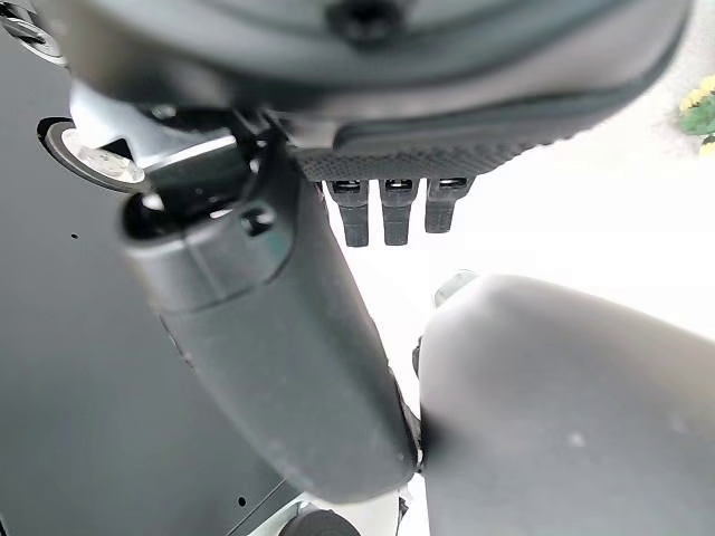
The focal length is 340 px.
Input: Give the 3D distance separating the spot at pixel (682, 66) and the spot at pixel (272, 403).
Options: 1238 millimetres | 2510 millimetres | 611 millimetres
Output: 611 millimetres
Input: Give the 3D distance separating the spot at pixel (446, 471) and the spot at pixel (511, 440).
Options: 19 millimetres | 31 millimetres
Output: 19 millimetres
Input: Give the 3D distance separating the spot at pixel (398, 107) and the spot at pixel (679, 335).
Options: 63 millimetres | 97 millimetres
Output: 97 millimetres
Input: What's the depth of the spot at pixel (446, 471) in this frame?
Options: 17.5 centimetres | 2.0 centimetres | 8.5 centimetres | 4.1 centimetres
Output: 8.5 centimetres
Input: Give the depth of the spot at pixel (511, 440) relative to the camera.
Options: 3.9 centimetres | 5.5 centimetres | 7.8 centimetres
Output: 7.8 centimetres
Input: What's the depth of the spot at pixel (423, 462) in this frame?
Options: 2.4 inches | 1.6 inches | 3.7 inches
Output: 3.7 inches
